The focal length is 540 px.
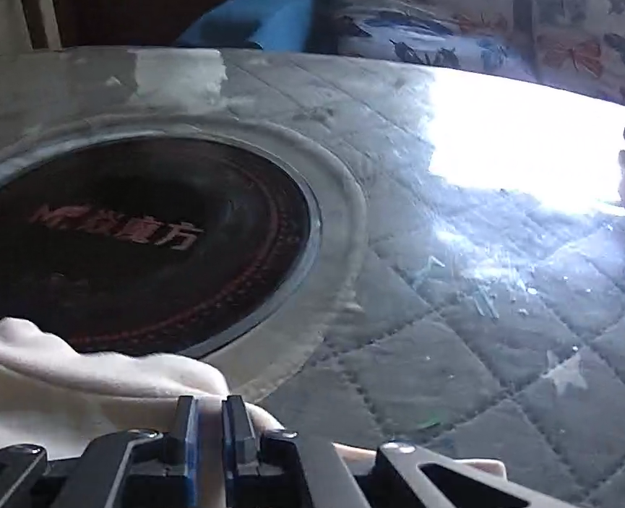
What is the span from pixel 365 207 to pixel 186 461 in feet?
0.757

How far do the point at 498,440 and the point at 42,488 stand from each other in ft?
0.530

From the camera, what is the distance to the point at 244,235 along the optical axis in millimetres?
286

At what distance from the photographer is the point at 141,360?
0.569 ft

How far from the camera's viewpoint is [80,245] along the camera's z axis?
0.279 meters

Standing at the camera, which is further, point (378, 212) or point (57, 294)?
point (378, 212)

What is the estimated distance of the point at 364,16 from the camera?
1.563 metres

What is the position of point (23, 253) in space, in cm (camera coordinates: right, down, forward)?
(-16.3, -0.2, 27.2)

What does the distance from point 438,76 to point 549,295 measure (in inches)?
12.54

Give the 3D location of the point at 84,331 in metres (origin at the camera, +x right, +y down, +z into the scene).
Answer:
(-0.103, 0.035, 0.226)

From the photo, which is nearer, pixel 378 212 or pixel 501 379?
pixel 501 379

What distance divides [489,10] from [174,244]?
1626 mm

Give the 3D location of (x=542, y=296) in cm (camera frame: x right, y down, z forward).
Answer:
(11.5, 1.9, 24.8)

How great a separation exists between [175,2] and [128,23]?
0.862 ft

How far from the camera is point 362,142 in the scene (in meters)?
0.375

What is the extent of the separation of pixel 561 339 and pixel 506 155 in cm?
18.4

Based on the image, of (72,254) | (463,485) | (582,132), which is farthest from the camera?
(582,132)

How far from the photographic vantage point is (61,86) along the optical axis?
492mm

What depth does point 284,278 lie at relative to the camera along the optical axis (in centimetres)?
25.8

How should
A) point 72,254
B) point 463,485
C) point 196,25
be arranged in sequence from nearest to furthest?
point 463,485 < point 72,254 < point 196,25

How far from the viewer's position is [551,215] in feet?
1.010

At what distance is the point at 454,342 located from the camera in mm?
223
